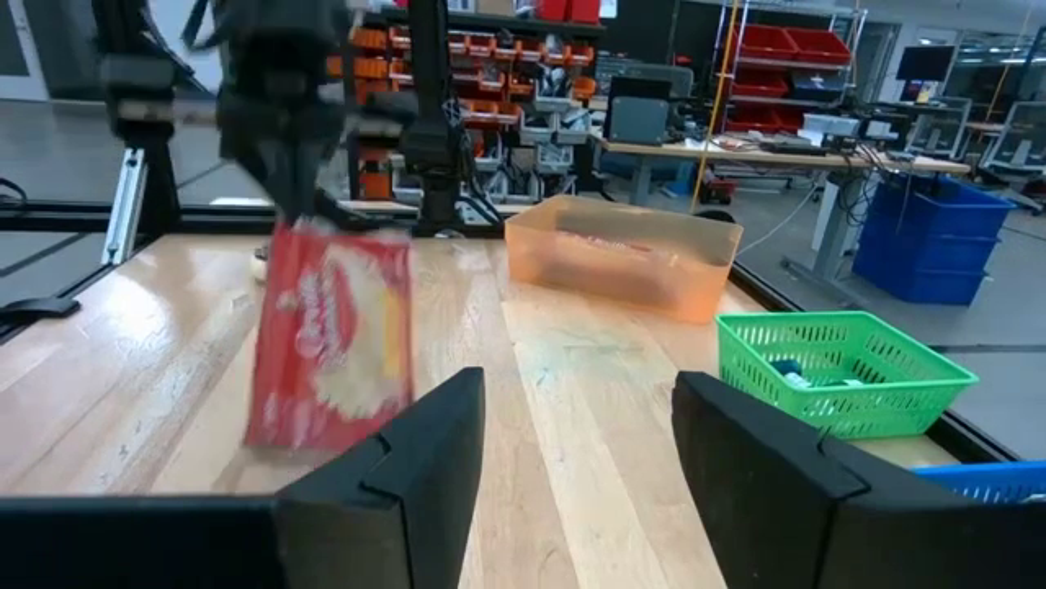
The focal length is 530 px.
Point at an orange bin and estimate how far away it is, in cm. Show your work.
Position in the image: (641, 256)
Edge pixels: (505, 231), (726, 276)
Apparent span = √((726 − 505)² + (276 − 231)²) = 226 px
True span ≈ 24.2 cm
Distance from the camera = focal length × true span / apparent span = 530 × 24.2 / 226 = 56.8 cm
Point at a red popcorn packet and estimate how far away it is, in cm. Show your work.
Position in the image: (332, 390)
Edge pixels: (325, 448), (351, 235)
Apparent span = √((351 − 325)² + (448 − 235)²) = 215 px
True span ≈ 13.6 cm
Distance from the camera = focal length × true span / apparent span = 530 × 13.6 / 215 = 33.5 cm
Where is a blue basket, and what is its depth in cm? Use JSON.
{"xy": [950, 210], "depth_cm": 255.3}
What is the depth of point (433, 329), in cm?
51.3
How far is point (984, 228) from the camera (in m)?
2.622
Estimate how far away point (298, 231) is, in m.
0.328
